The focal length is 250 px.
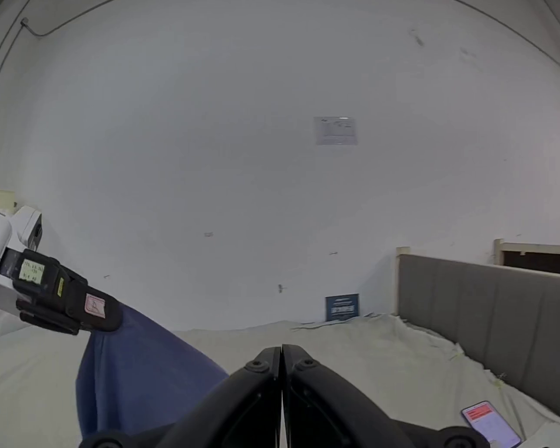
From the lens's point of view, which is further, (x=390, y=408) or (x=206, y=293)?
(x=206, y=293)

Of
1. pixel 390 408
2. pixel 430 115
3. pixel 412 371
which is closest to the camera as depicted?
pixel 390 408

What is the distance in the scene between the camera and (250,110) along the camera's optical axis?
48.00 inches

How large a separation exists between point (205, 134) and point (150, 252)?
677mm

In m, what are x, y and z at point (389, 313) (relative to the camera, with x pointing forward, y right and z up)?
(1.173, 0.584, -0.469)

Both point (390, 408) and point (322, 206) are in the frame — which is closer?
point (390, 408)

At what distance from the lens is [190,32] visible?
1.24 metres

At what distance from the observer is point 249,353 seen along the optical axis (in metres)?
0.82

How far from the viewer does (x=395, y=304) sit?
1.09 metres

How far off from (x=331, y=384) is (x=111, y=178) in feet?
4.99

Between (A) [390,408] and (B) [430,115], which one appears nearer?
(A) [390,408]

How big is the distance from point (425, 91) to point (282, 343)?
164.1 cm

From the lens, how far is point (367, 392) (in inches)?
19.91

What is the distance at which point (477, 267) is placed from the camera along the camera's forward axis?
0.57 m

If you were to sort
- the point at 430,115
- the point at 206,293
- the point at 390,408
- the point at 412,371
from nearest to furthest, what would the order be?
the point at 390,408
the point at 412,371
the point at 206,293
the point at 430,115

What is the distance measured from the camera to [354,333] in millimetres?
915

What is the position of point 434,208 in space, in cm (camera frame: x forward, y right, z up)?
(121.5, 86.9, 10.0)

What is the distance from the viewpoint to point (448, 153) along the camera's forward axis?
4.050ft

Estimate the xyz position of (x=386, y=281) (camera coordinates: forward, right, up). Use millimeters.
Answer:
(1187, 556, -297)

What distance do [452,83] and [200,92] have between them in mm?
1650

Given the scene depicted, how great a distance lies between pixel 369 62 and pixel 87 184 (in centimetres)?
185.1

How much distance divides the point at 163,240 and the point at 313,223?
769 mm

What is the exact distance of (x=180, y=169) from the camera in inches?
47.12
